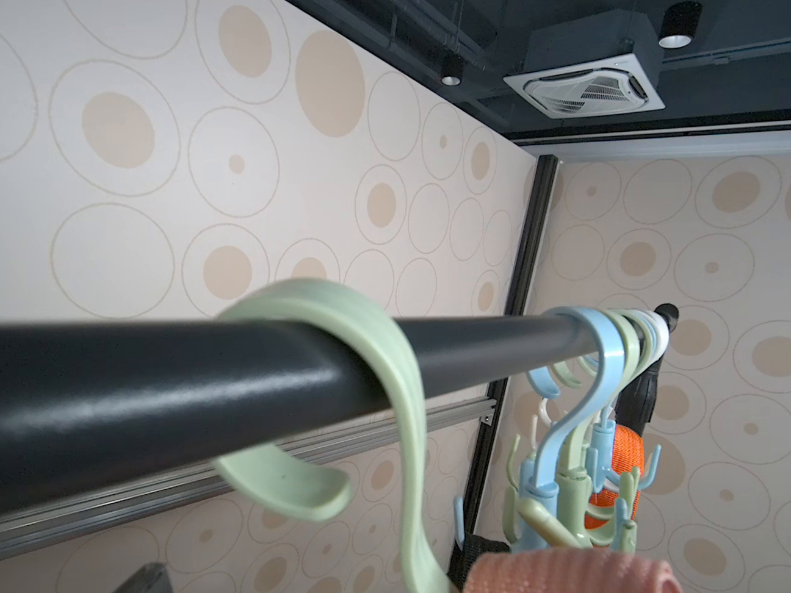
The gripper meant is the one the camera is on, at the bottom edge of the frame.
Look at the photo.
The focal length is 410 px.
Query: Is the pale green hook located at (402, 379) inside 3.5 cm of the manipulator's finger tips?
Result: No
